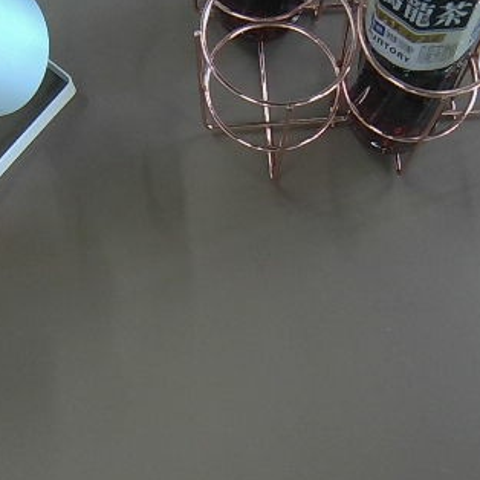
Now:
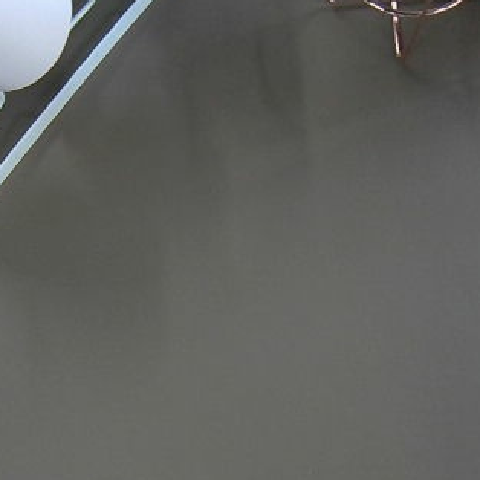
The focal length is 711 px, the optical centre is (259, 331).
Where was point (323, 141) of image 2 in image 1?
[204, 253]
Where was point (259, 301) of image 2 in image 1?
[142, 402]
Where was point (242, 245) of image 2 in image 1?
[127, 349]
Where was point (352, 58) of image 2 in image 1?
[231, 179]
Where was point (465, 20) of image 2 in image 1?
[332, 146]
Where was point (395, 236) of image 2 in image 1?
[269, 340]
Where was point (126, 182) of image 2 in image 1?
[19, 291]
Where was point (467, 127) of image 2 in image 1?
[334, 241]
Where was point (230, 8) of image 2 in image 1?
[120, 132]
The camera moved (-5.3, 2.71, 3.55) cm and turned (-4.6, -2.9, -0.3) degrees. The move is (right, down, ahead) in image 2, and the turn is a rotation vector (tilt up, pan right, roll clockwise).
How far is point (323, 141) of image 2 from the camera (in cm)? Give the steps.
Same point in image 1: (204, 253)
Lens distortion: small
With the camera's turn undone = (204, 253) rotated by (4.6, 2.9, 0.3) degrees = (240, 195)
Shift in x = 240 − 323 = -83 px
Pixels from centre = 240 − 259 = -19 px
Depth = (focal length × move right − pixels from centre × move ahead) ÷ shift = (711 × (-5.3) − (-19) × 3.55) ÷ (-83) = (-3768.3 − (-67.45)) ÷ (-83) = -3700.85 ÷ (-83) = 44.6 cm
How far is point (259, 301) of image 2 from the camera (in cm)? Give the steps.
Same point in image 1: (142, 402)
Lens distortion: small
With the camera's turn undone = (142, 402) rotated by (4.6, 2.9, 0.3) degrees = (179, 344)
Shift in x = 179 − 259 = -80 px
Pixels from centre = 179 − 259 = -80 px
Depth = (focal length × move right − pixels from centre × move ahead) ÷ shift = (711 × (-5.3) − (-80) × 3.55) ÷ (-80) = (-3768.3 − (-284)) ÷ (-80) = -3484.3 ÷ (-80) = 43.6 cm
